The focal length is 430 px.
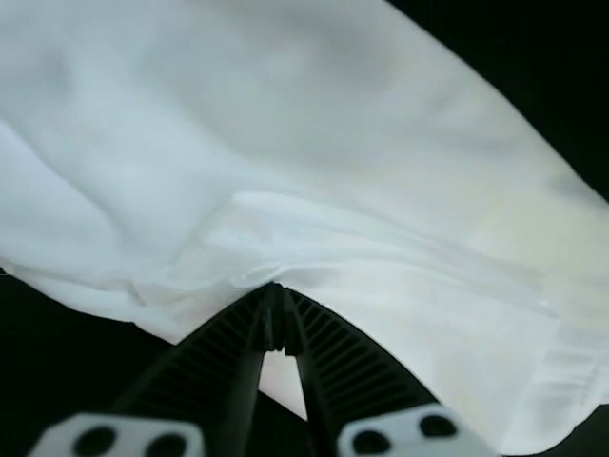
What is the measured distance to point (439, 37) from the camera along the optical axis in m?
0.138

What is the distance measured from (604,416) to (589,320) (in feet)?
0.190

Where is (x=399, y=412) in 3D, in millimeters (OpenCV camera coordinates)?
(18, 35, 80)

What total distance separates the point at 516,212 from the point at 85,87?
13.8 cm

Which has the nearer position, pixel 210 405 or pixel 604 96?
pixel 210 405

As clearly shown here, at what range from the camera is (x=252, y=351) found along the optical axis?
100 mm

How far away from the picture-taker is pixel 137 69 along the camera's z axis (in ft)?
0.403

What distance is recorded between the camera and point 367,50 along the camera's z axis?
5.38 inches

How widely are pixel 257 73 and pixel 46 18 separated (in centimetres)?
6.0

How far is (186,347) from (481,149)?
112 mm

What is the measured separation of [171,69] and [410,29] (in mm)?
75

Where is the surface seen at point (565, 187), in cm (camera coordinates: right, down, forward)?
(9.1, -1.2, 14.8)

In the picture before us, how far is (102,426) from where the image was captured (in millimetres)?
74

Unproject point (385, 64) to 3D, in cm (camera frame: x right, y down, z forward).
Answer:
(2.8, -5.0, 13.8)

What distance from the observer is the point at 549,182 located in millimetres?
148

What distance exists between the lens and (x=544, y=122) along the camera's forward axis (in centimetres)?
14.6

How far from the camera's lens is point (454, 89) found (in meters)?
0.141

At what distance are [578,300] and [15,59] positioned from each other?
7.48 inches

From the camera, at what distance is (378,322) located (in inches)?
5.49

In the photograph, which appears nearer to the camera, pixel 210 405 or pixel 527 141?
pixel 210 405
